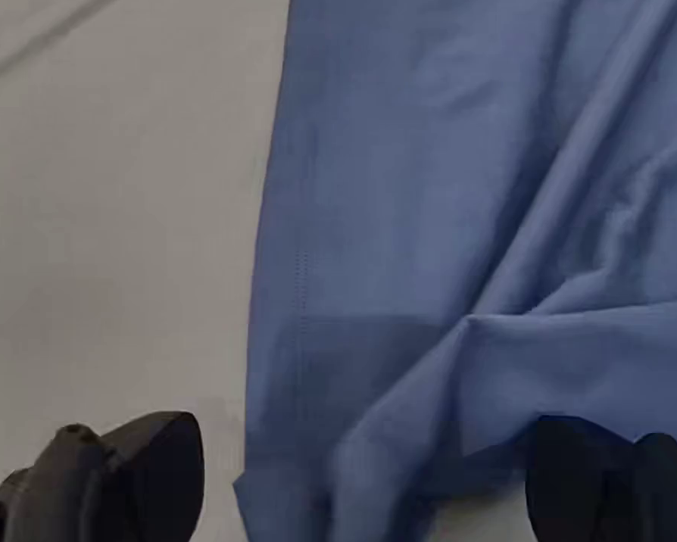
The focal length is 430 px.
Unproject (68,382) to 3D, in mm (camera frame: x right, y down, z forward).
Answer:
(-103, 44, 142)

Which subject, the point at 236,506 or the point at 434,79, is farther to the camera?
the point at 434,79

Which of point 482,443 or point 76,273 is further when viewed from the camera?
point 76,273

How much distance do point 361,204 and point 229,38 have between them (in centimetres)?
13.4

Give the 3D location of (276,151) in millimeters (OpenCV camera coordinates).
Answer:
(-26, -49, 172)

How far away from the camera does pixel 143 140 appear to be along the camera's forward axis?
0.18m

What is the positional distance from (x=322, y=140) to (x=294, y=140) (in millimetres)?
12

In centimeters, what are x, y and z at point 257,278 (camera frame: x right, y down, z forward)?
(-2.9, 0.3, 15.0)

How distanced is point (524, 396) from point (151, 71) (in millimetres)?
235

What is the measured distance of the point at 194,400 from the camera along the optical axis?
0.14 meters

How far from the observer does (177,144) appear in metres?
0.18

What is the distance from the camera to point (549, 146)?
0.16m

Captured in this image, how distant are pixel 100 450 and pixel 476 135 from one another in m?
0.16

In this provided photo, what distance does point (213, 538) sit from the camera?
124 mm

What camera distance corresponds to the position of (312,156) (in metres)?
0.17

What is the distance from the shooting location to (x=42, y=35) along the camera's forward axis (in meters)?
0.25

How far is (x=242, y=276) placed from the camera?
0.495 ft

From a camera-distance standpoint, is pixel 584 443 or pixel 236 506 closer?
pixel 584 443

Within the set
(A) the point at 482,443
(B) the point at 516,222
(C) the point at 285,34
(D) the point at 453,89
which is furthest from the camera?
(C) the point at 285,34

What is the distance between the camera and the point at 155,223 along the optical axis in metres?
0.16

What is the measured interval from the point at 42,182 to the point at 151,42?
0.11 m

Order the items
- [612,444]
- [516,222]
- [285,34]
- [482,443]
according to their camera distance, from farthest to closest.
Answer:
[285,34] > [516,222] > [482,443] > [612,444]

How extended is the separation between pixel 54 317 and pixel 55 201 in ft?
0.20
